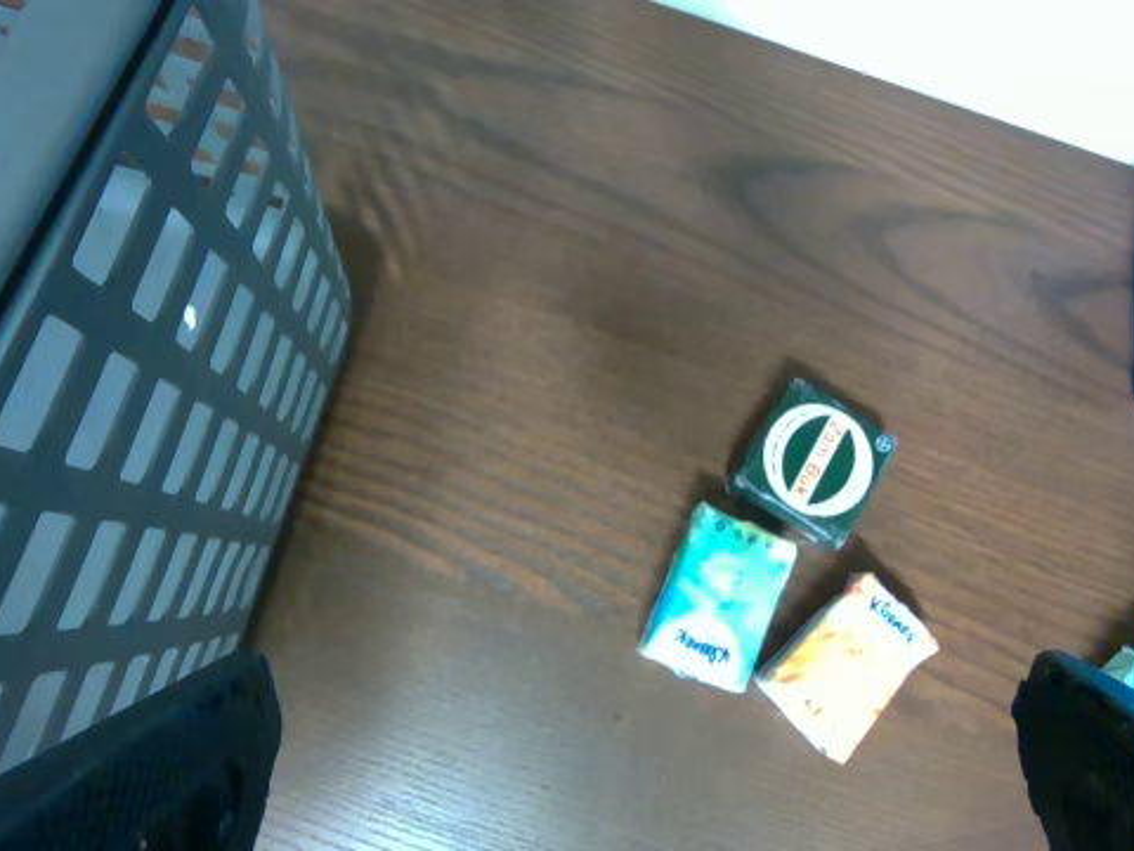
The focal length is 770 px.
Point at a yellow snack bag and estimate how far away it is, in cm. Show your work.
Position in the image: (837, 672)
Edges: (795, 724), (909, 610)
Size in pixels = sqrt((909 - 795)**2 + (724 - 610)**2) = 161 px
True size ~ 7.5 cm
Distance = focal length * true size / size in pixels = 770 * 7.5 / 161 = 35.9 cm
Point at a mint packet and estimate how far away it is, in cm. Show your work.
Position in the image: (733, 563)
Edges: (689, 676), (749, 522)
Size in pixels = sqrt((749 - 689)**2 + (676 - 522)**2) = 165 px
True size ~ 7.6 cm
Distance = focal length * true size / size in pixels = 770 * 7.6 / 165 = 35.5 cm
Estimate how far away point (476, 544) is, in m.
0.378
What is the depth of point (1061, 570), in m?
0.406
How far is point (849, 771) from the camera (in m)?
0.372
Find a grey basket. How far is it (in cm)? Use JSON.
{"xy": [119, 294], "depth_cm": 16.3}
